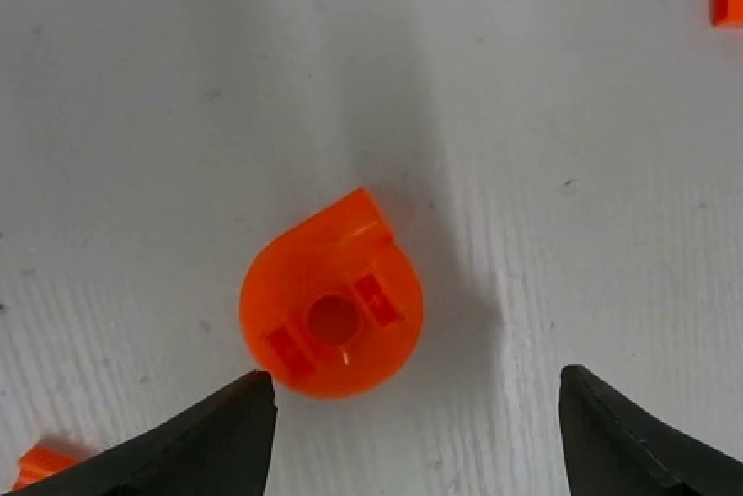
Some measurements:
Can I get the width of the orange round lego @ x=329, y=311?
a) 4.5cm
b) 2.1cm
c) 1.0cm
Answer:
a) 4.5cm
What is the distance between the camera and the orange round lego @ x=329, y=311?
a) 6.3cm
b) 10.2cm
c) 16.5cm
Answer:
c) 16.5cm
